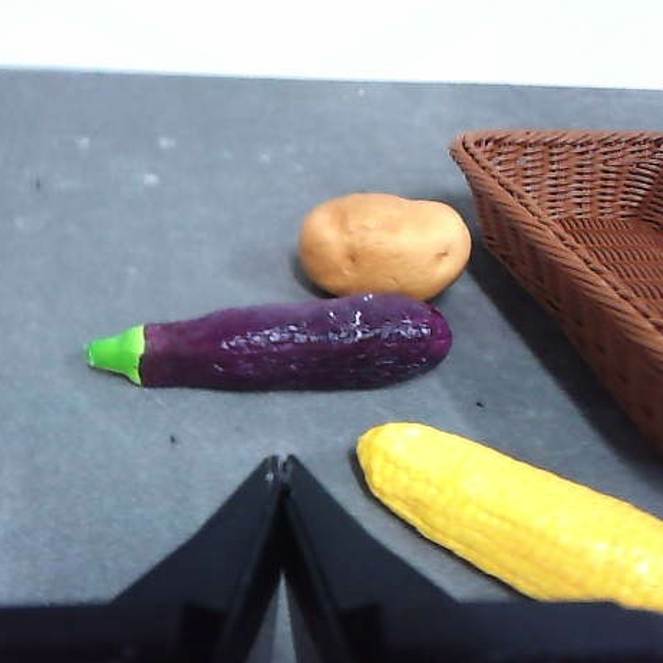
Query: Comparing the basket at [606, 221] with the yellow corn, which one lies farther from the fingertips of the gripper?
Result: basket
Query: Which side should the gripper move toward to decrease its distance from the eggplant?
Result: right
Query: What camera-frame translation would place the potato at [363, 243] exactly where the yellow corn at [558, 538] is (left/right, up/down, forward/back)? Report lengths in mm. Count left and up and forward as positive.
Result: (-46, -116, -130)
